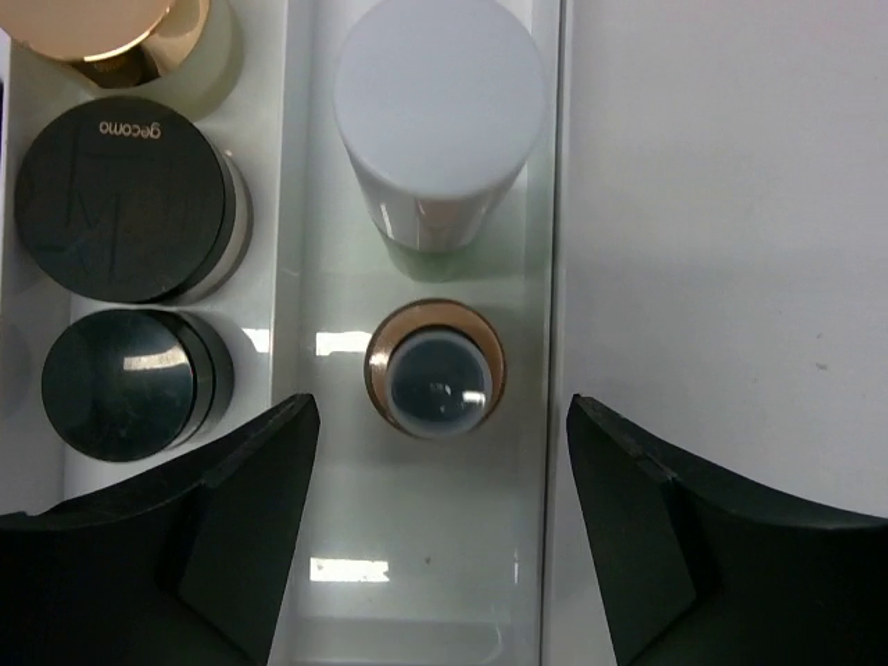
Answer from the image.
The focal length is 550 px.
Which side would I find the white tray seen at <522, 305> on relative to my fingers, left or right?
right
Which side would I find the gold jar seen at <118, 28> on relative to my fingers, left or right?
left
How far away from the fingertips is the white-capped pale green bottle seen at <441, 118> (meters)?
approx. 0.089 meters
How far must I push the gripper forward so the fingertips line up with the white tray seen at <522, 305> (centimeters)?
approx. 5.0 centimeters
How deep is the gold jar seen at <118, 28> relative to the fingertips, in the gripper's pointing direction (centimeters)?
approx. 7.3 centimeters
